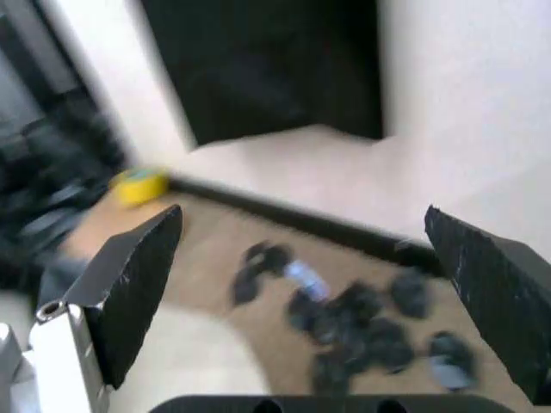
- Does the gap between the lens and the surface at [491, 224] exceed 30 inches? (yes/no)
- no
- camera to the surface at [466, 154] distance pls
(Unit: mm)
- The camera is 334 millimeters from the surface at [466, 154].
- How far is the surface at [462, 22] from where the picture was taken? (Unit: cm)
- About 27.0 centimeters from the camera.
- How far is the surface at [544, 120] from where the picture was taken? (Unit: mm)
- Looks like 279 millimeters.
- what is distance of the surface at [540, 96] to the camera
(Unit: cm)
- It's 27.1 centimeters away.
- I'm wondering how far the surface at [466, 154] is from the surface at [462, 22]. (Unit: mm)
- I'd say 119 millimeters.
